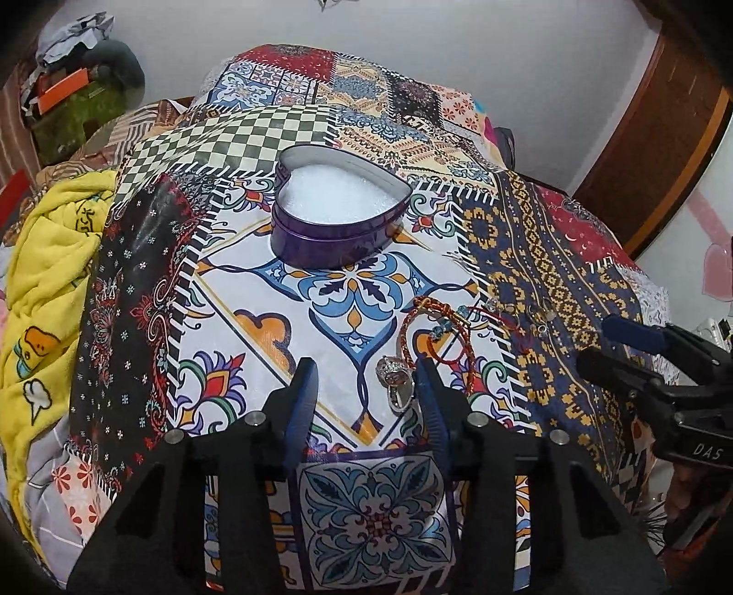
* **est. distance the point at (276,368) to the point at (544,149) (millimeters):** 2131
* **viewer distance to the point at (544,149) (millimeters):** 1480
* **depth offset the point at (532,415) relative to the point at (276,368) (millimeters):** 23
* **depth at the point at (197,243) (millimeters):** 155
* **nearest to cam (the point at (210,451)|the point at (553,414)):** point at (210,451)
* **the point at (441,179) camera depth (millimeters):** 238
